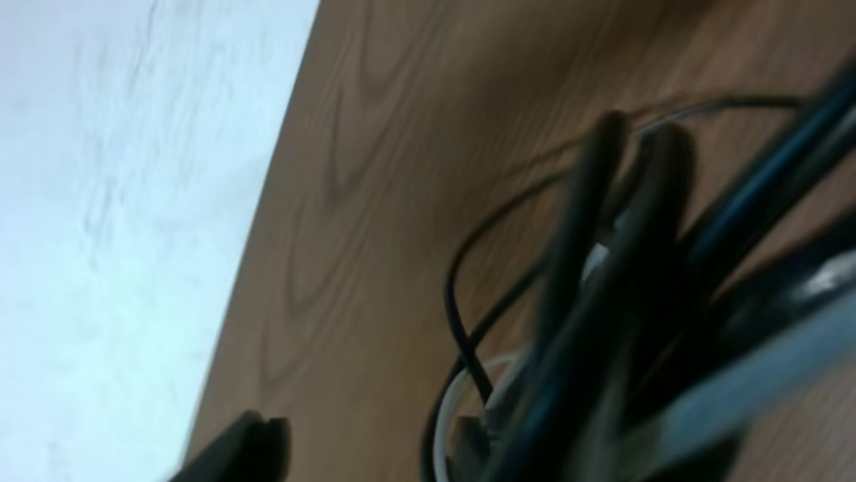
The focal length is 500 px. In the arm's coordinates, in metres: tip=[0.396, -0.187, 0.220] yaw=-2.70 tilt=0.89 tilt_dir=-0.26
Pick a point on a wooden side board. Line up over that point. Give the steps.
Wooden side board: at (456, 77)
Where the gripper would land: (659, 353)
Error right in the picture ≈ -0.121 m
Error up in the picture ≈ 0.183 m
Picture right, in the arm's axes = (cos(yaw), sin(yaw)) = (cos(-2.70), sin(-2.70)) = (-0.904, -0.427)
Picture up, in the arm's axes = (-sin(yaw), cos(yaw)) = (0.427, -0.904)
Move = error right × picture right + error up × picture up = -0.121 × (-0.904, -0.427) + 0.183 × (0.427, -0.904) = (0.188, -0.114) m
Goal = tip + move = (0.396, -0.187) + (0.188, -0.114) = (0.584, -0.301) m
Length of the move = √(0.188² + (-0.114)²) = 0.220 m
Lined up before the move (within 0.02 m)? 0.220 ≥ 0.02, so no
